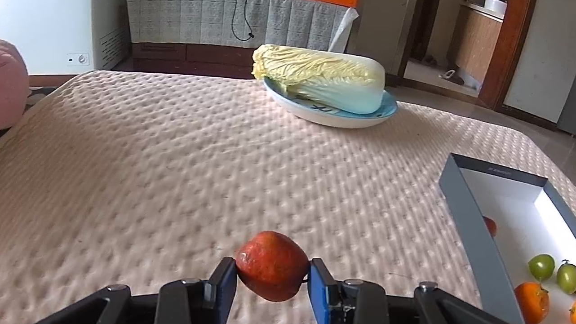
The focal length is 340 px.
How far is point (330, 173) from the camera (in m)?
0.354
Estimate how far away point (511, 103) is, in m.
2.200
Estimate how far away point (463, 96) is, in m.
2.363
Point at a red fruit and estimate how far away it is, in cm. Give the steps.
Pixel: (272, 266)
Edges: (245, 244), (300, 288)
Span in the image = √((300 - 245)² + (288 - 244)²) = 70 px
True span ≈ 3.1 cm
Depth = focal length × true span / span in the image = 340 × 3.1 / 70 = 15.1 cm
